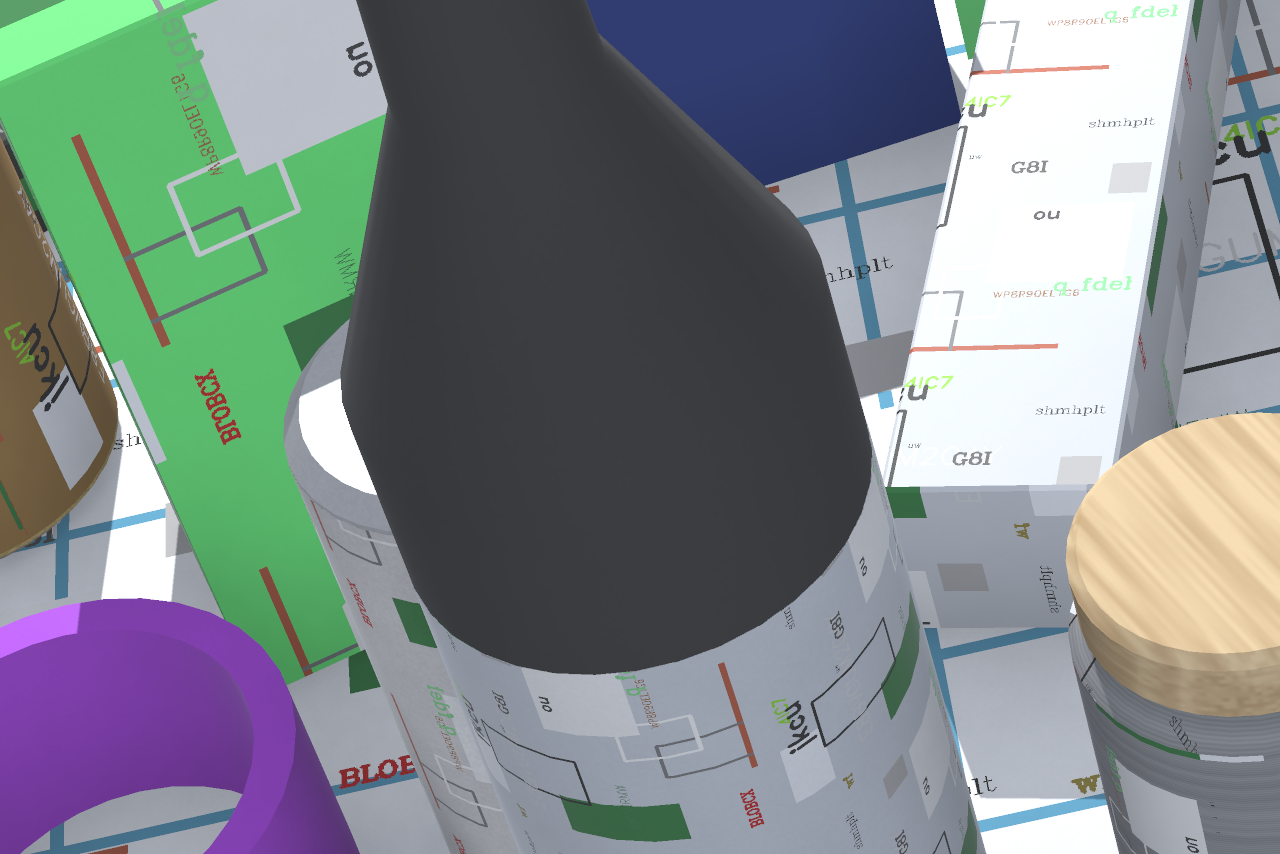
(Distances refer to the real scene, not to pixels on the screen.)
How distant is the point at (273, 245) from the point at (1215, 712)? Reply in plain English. I get 21.8 centimetres.
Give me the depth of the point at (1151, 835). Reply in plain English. The point at (1151, 835) sits about 69.7 centimetres away.
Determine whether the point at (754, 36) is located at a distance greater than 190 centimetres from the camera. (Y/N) N
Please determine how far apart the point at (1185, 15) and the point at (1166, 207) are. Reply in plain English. 5.3 centimetres or so.
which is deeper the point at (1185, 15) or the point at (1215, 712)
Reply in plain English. Probably the point at (1185, 15).
